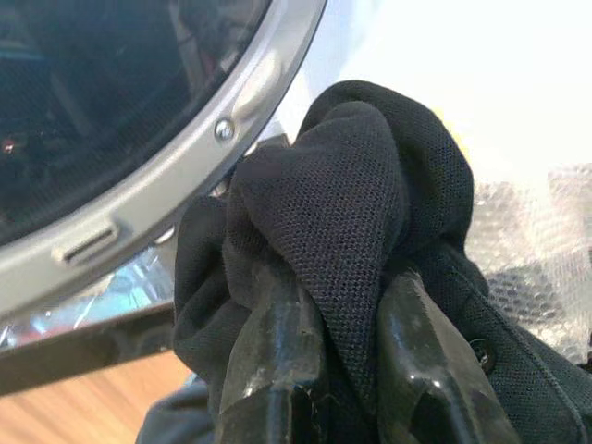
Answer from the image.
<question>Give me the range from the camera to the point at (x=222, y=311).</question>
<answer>About 116 millimetres</answer>
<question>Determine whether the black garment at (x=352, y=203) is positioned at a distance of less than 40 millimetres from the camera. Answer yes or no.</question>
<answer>No</answer>
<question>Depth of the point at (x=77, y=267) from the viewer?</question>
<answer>About 139 millimetres</answer>
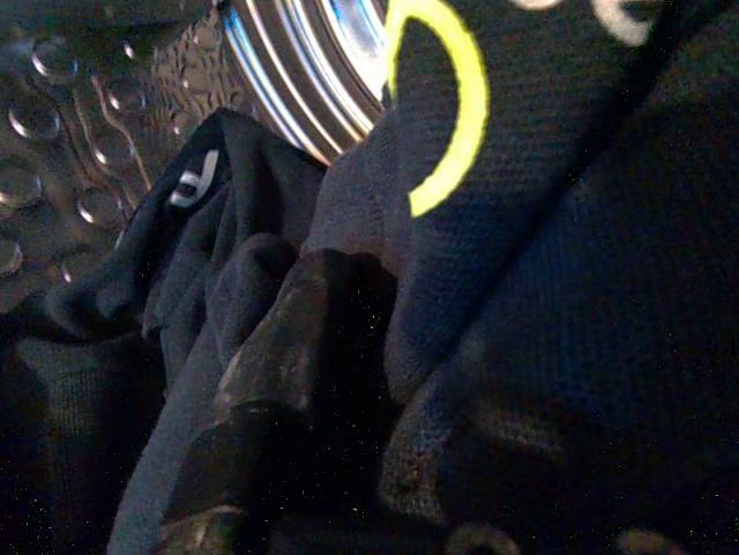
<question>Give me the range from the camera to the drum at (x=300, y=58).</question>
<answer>About 405 millimetres</answer>
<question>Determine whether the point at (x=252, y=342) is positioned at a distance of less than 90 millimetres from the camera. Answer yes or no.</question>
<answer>Yes</answer>
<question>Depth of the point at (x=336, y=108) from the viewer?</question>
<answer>About 423 millimetres</answer>
